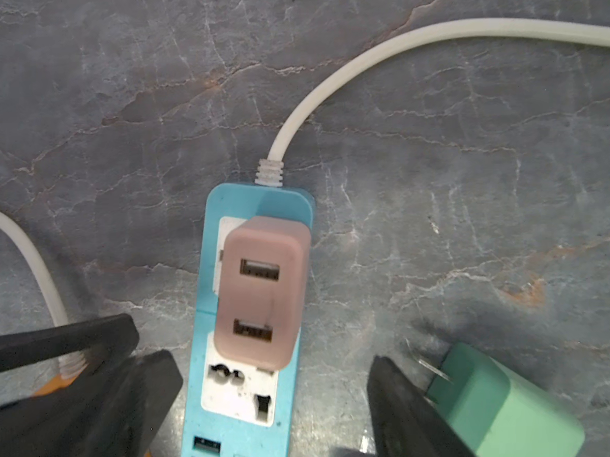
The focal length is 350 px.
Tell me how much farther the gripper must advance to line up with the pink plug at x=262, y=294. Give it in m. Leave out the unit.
0.021
